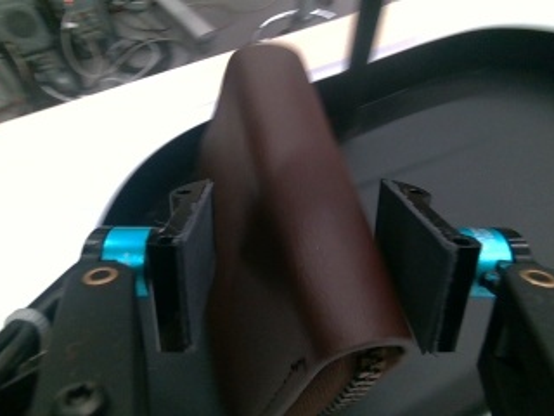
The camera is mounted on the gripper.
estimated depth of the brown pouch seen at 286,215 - 0.10 m
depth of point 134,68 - 1.30 m
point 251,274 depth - 0.11 m
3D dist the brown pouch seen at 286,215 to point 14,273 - 0.15 m
